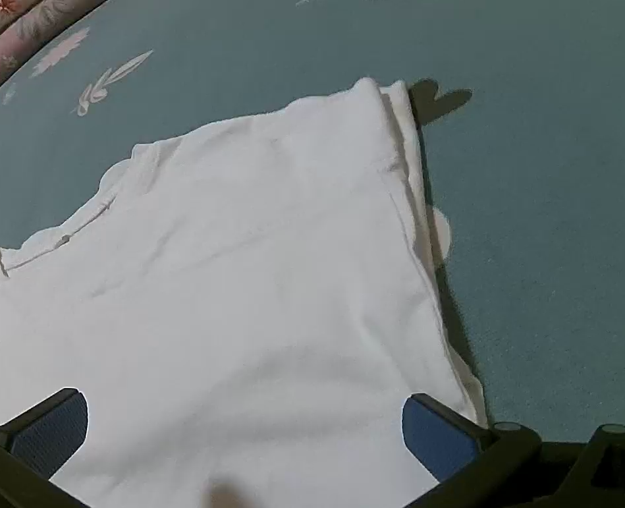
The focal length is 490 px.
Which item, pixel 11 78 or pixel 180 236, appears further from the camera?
pixel 11 78

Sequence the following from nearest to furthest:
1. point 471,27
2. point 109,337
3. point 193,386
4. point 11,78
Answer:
point 193,386
point 109,337
point 471,27
point 11,78

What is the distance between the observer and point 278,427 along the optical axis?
0.165m

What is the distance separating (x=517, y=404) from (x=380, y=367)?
1.91 inches

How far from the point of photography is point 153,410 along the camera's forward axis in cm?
19.1

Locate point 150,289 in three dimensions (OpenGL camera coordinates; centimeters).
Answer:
(-8.2, -1.8, -23.7)

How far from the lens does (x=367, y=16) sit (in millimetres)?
327

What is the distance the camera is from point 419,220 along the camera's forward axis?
0.191 m

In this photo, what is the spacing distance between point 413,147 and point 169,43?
375 millimetres

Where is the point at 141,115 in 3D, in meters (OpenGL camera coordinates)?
(-0.144, 0.121, -0.392)

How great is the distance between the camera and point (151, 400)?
19.5 cm

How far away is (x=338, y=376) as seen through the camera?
0.550ft

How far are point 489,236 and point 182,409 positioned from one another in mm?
140

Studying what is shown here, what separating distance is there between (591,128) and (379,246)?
4.43 inches

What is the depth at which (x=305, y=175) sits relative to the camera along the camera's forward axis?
0.772ft

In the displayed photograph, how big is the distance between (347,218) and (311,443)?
9.4 cm

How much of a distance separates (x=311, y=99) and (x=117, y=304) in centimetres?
15.5

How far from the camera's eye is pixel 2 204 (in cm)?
44.1

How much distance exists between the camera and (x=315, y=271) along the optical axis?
0.199 meters

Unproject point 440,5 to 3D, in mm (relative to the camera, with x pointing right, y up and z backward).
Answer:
(92, 169, -297)

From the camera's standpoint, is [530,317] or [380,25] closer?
[530,317]

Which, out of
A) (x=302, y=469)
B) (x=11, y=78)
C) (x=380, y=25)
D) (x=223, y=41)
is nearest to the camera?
(x=302, y=469)

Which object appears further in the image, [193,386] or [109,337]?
[109,337]
